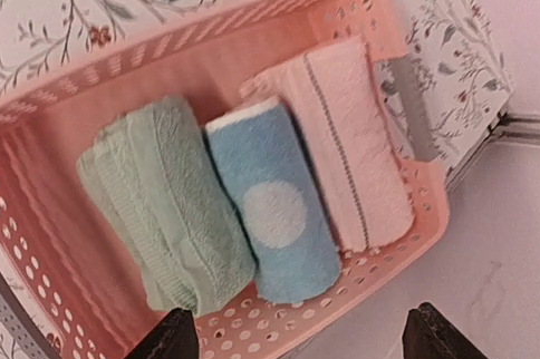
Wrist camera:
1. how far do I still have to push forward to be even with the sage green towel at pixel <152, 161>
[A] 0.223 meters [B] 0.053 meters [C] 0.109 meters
C
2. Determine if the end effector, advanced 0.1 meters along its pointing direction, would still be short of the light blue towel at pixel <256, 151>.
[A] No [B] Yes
B
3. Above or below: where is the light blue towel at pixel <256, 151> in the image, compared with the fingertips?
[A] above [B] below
A
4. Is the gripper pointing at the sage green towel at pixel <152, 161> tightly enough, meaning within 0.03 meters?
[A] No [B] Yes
A
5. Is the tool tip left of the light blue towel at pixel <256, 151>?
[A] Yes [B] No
B
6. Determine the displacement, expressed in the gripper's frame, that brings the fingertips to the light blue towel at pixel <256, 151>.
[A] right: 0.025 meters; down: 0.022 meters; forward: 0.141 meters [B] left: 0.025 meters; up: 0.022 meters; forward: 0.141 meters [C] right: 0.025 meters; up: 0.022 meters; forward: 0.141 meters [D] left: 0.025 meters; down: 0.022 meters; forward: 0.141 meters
D
